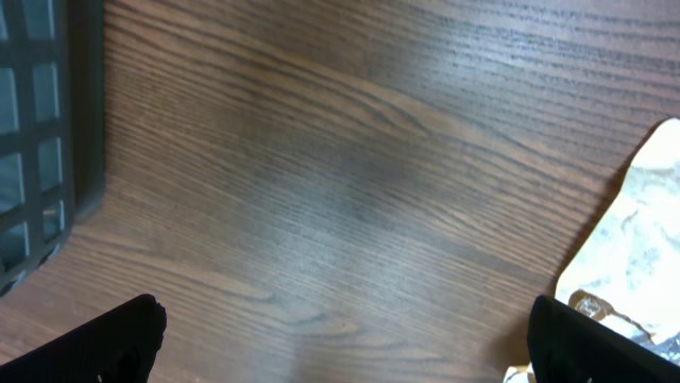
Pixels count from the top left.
Compared with the fingertips, the snack bag at (638, 245) sits off to the side by 16 cm to the right.
Judging by the wrist camera, the tool tip reaches alignment with the grey basket at (44, 127) by moving up.
With respect to the fingers, the grey basket at (44, 127) is located on the left.
Along the tool axis, the grey basket at (44, 127) sits beyond the tool tip by 9 cm.
